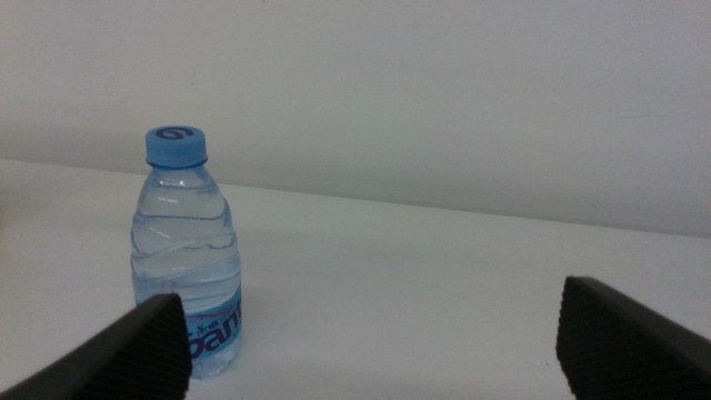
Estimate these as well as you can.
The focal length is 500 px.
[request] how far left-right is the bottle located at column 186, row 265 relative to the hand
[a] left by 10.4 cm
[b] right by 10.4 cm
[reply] a
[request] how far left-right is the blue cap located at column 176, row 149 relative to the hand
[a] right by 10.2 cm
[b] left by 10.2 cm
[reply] b
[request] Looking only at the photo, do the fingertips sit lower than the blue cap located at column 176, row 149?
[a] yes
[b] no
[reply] a
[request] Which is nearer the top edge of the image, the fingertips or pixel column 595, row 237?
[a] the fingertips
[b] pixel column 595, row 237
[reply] b
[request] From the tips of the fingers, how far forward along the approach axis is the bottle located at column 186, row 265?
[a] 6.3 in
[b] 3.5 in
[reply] a
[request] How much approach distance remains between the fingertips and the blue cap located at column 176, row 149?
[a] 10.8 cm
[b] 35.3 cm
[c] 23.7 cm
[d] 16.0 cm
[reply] d
